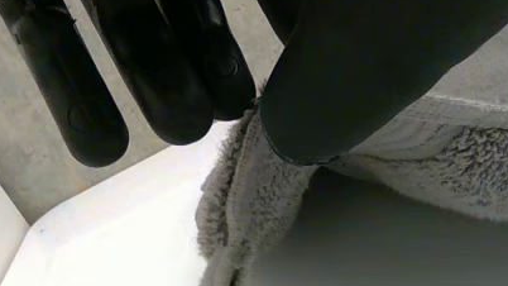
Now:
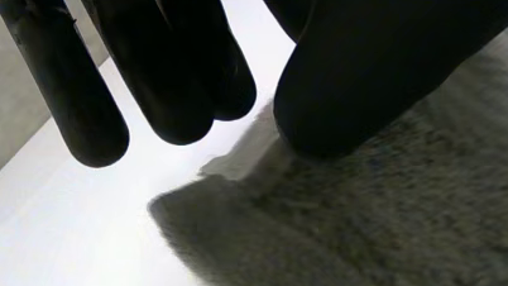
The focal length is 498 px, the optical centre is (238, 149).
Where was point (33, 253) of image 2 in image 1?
[106, 263]
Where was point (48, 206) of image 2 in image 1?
[130, 229]
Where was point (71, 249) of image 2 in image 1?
[139, 271]
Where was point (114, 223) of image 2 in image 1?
[180, 262]
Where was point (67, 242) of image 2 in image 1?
[137, 264]
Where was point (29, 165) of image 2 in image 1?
[123, 189]
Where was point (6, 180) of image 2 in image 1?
[100, 194]
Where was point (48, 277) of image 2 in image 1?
out of view
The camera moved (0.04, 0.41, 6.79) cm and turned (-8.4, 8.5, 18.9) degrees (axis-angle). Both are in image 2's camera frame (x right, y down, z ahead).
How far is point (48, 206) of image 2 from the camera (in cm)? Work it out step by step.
Same point in image 1: (130, 229)
Lens distortion: small
With the camera's turn undone = (130, 229) rotated by (8.4, -8.5, -18.9) degrees = (75, 202)
Disparity in x = 75 - 48 = 27 px
Pixels from centre = 75 - 238 = -163 px
Depth = (focal length * move right - pixels from centre * move ahead) / disparity = (498 * 0.04 - (-163) * 6.79) / 27 = (19.92 - (-1106.77)) / 27 = 1126.69 / 27 = 41.7 cm
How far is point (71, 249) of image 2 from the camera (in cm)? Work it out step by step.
Same point in image 1: (139, 271)
Lens distortion: small
With the camera's turn undone = (139, 271) rotated by (8.4, -8.5, -18.9) degrees = (99, 237)
Disparity in x = 99 - 71 = 28 px
Pixels from centre = 99 - 238 = -139 px
Depth = (focal length * move right - pixels from centre * move ahead) / disparity = (498 * 0.04 - (-139) * 6.79) / 28 = (19.92 - (-943.81)) / 28 = 963.73 / 28 = 34.4 cm
